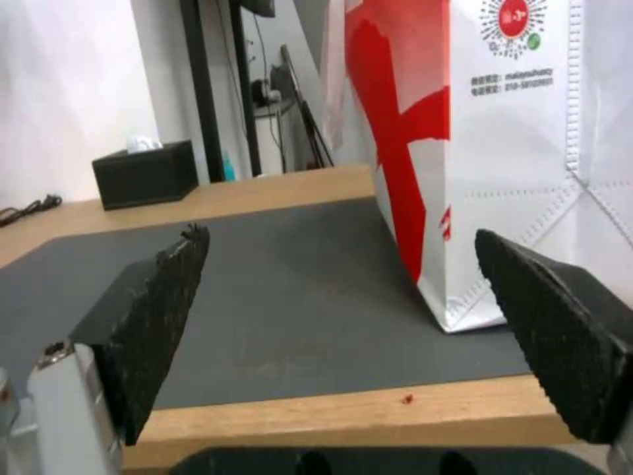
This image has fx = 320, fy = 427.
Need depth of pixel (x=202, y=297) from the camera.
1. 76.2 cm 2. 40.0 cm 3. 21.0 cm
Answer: 2
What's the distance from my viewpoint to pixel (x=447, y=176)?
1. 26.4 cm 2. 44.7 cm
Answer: 1
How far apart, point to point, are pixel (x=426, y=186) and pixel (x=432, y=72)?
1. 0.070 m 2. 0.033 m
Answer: 1
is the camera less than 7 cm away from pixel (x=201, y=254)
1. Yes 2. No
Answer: 2
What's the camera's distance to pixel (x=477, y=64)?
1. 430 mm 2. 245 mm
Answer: 2
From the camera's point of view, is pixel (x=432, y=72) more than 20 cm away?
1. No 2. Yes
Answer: 2
